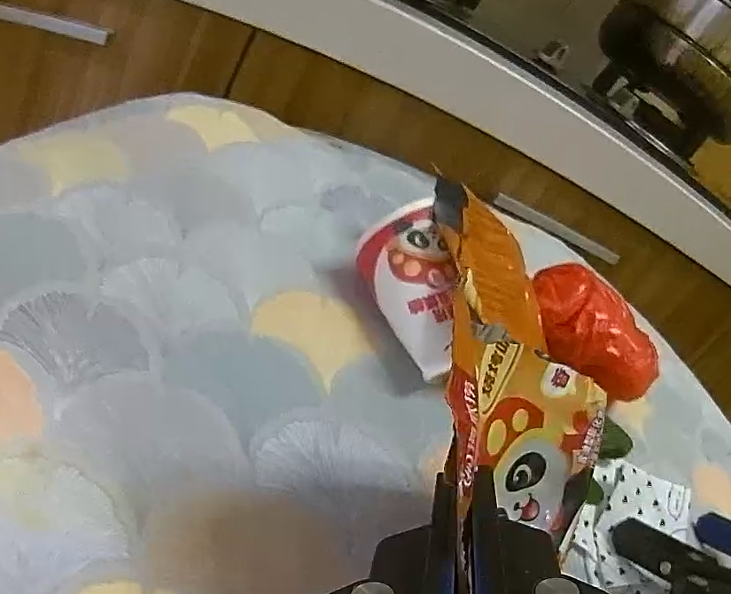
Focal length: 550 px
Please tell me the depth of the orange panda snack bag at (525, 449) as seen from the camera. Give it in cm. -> about 15.1 cm
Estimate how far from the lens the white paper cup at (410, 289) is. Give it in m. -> about 0.230 m
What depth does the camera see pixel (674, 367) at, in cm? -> about 37.6 cm
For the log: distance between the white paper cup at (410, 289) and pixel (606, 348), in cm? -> about 10.5 cm
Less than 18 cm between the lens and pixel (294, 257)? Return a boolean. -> false
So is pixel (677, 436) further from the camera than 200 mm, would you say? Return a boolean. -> true
